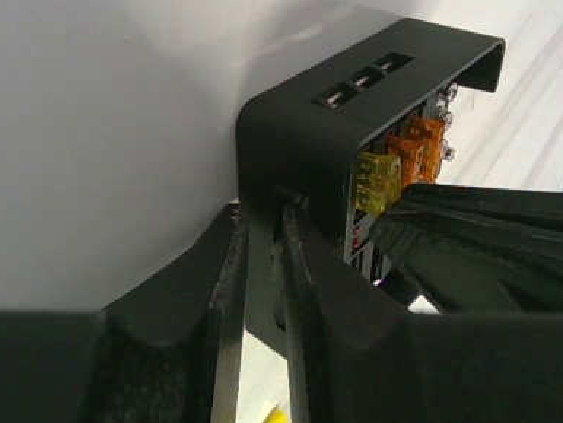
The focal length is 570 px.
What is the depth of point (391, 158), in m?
0.142
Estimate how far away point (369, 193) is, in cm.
14.3
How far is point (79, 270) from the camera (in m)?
0.119
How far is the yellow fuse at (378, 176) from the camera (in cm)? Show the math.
Physical span: about 1.5 cm
Opposite edges: (378, 155), (378, 213)
Span in pixels = 213 - 155 = 58 px
Depth = focal length * physical span / span in pixels = 570 * 1.5 / 58 = 14.7 cm
